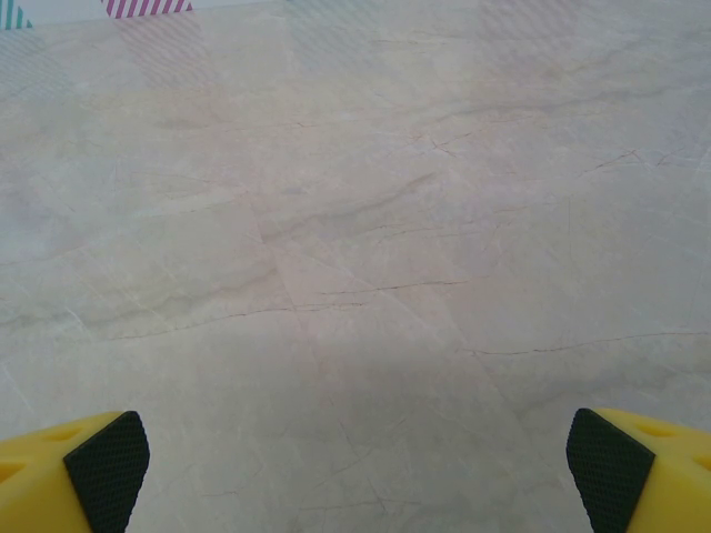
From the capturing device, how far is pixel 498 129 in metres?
0.25

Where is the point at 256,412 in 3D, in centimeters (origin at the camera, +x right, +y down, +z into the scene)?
(-3.6, 5.5, 16.5)

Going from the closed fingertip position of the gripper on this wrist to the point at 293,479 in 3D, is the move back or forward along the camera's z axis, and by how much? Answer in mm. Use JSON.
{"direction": "forward", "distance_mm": 56}

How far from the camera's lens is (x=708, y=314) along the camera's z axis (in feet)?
0.54

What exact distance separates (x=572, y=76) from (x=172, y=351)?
275 mm

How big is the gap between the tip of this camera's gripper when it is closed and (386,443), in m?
0.07

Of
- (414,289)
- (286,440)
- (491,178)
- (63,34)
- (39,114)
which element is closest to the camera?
(286,440)

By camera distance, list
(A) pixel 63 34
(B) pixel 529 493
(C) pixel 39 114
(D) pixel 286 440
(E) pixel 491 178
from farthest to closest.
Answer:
(A) pixel 63 34, (C) pixel 39 114, (E) pixel 491 178, (D) pixel 286 440, (B) pixel 529 493

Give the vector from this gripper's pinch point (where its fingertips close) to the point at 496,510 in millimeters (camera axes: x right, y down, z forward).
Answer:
(44, 40, 42)

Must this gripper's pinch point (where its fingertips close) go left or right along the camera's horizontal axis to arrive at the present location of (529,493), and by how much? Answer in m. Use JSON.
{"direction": "right", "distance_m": 0.055}

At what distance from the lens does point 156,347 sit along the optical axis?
18.9 centimetres

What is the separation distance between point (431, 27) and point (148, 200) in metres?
0.24

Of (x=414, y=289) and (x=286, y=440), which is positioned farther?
(x=414, y=289)

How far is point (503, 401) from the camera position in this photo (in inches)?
6.09

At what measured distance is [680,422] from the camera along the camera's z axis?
143 mm

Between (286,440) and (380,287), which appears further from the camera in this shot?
(380,287)

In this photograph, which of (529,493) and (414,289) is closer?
(529,493)

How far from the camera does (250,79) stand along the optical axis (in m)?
0.32

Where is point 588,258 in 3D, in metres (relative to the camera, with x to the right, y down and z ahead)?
(0.102, -0.004, 0.186)

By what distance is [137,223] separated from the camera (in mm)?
238

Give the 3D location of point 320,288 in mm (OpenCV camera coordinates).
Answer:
(-13, 9, 195)

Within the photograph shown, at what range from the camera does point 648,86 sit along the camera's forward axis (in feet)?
0.82

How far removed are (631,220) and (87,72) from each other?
0.41 metres

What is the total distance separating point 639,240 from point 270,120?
217mm

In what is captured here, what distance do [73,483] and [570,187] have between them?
22.1cm

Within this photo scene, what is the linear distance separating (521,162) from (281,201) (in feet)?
0.42

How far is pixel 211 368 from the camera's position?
0.585ft
